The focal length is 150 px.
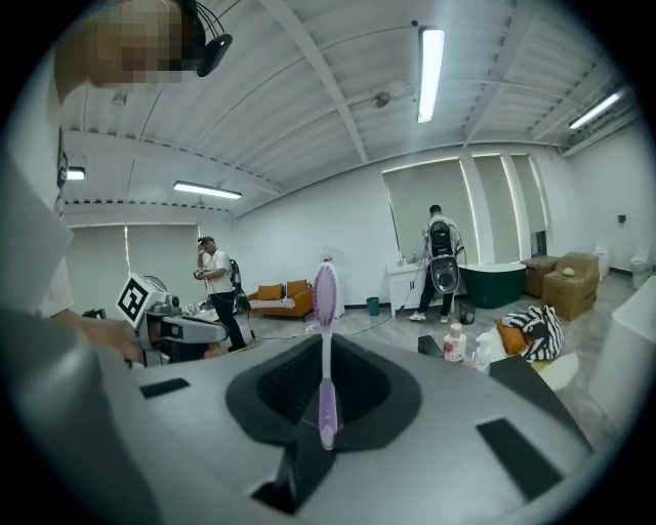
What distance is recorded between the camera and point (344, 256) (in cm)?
293.5

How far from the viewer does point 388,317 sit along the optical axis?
2339mm

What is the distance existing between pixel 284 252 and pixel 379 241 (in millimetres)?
2051

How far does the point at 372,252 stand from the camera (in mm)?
2748

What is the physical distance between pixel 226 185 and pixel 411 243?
141.83 inches

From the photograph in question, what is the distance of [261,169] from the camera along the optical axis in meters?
2.335

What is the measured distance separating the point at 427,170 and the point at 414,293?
7.148 feet

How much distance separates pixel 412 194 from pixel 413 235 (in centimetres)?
73.8

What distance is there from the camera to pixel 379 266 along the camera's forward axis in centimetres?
272.4

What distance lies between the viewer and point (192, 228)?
301.8 centimetres

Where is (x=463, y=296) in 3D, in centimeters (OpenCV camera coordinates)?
(233.0, 60.8, 210.3)

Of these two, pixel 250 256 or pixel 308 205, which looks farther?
pixel 250 256

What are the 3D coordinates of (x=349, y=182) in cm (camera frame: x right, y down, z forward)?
(41.5, -151.9, 275.6)

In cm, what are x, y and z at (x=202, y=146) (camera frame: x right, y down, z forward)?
(-155.8, -143.9, 134.1)

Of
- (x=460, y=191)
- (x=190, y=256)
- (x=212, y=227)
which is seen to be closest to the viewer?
(x=460, y=191)

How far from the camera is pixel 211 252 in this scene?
5.716ft

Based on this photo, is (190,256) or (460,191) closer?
(460,191)

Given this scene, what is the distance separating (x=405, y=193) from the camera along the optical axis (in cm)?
246.3

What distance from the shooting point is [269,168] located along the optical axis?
7.724 feet

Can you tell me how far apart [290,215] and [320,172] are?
43.72 inches

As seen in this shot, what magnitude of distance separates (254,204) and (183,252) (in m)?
2.048

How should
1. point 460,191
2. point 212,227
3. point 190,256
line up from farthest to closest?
point 212,227 → point 190,256 → point 460,191

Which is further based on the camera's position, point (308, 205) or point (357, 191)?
point (308, 205)
